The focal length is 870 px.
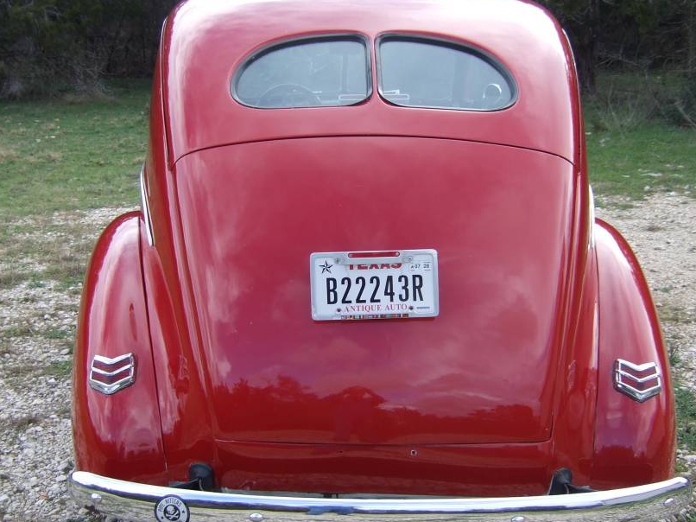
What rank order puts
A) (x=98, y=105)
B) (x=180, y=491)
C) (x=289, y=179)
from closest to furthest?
(x=180, y=491)
(x=289, y=179)
(x=98, y=105)

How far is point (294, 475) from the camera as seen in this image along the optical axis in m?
2.56

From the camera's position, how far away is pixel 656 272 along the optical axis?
6.33m

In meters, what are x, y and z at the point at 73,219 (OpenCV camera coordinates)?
(-2.52, -0.38, 7.92)

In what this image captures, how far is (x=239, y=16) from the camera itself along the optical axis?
3.42 m

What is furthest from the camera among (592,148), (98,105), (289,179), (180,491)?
(98,105)

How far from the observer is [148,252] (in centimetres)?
311

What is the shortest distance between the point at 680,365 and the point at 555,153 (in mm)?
2088

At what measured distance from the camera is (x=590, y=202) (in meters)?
3.21

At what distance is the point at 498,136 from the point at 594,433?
3.40 feet

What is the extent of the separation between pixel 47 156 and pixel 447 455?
10345 millimetres

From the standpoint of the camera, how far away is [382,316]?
265 centimetres

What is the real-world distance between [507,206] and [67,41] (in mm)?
19279

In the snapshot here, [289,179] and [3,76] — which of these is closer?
[289,179]

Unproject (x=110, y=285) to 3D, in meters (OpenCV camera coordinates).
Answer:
(-0.84, 0.09, 3.06)

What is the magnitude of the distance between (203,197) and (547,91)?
133 cm

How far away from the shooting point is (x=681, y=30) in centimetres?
1583

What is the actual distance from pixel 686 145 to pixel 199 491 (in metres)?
11.4

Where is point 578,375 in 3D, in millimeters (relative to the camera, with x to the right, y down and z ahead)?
(708, 351, 2720)

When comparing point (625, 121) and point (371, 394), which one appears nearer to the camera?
point (371, 394)

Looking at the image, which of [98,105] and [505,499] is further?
[98,105]

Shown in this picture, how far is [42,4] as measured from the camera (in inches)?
756

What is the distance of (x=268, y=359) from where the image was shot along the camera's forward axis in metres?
2.60
